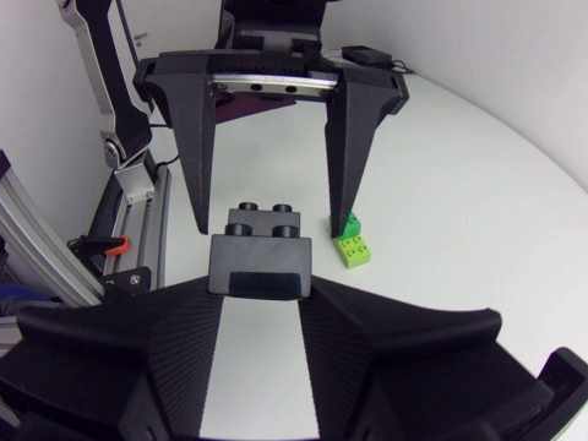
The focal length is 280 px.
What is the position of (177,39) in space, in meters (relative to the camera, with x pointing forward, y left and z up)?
(2.083, 1.078, 1.728)

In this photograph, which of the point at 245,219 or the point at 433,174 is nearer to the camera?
the point at 245,219

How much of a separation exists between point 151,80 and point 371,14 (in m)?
1.233

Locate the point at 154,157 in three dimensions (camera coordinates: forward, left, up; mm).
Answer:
(608, 337, 153)

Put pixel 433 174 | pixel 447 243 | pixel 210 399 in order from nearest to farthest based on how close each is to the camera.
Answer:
pixel 210 399 < pixel 447 243 < pixel 433 174

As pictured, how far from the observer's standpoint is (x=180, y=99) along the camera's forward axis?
0.116 meters

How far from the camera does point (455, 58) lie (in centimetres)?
66.4

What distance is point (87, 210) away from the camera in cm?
157.2

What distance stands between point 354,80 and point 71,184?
196.5cm

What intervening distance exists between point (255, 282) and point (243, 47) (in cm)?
12.1

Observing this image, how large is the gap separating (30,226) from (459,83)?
1025mm

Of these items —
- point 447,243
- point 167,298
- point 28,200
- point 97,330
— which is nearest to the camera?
point 97,330

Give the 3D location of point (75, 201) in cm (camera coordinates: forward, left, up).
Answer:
(143.1, 143.8, 10.9)

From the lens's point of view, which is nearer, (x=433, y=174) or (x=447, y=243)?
(x=447, y=243)

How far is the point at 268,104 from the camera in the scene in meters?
0.755

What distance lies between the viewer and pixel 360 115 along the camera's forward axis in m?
0.127

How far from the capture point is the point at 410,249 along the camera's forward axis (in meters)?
0.349

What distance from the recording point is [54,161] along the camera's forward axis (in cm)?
121.2

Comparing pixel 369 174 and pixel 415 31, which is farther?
pixel 415 31

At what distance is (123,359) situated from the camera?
0.111ft

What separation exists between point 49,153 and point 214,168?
1.462m

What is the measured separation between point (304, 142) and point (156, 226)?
0.342 meters

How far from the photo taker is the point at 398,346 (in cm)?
3.8
